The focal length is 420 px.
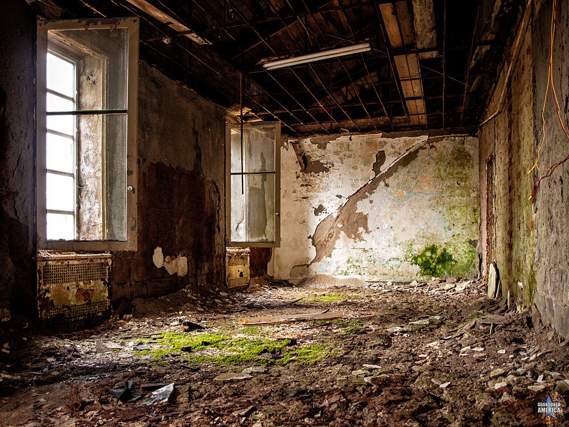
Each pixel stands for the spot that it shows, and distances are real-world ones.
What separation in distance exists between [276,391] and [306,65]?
375cm

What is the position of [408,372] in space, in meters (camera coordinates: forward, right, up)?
(2.70, 0.80, -1.02)

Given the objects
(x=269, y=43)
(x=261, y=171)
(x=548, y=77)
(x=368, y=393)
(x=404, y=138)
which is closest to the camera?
(x=368, y=393)

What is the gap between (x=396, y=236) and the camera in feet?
25.5

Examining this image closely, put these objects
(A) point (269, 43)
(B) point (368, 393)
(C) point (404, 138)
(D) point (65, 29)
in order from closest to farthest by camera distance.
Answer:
(B) point (368, 393) < (D) point (65, 29) < (A) point (269, 43) < (C) point (404, 138)

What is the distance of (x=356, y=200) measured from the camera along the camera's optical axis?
799cm

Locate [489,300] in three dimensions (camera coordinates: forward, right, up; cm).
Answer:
(504, 247, -105)

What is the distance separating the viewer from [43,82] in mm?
3346

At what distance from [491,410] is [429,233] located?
19.3 feet

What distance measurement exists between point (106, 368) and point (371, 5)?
11.7 feet

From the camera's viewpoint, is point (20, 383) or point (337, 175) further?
point (337, 175)

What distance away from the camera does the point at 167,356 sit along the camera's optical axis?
316 cm

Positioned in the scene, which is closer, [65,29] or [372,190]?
[65,29]

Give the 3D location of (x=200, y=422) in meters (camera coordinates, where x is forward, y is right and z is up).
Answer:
(2.03, -0.41, -1.02)

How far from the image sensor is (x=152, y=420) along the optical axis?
2.06 meters

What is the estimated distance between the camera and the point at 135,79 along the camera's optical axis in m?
3.49

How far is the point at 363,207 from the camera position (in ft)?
26.0

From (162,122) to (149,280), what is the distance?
1.84 metres

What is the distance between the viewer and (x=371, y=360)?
9.82ft

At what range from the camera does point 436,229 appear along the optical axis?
7.61 m

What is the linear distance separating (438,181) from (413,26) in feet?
13.4

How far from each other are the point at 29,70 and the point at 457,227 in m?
6.76

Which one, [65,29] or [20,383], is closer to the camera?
[20,383]
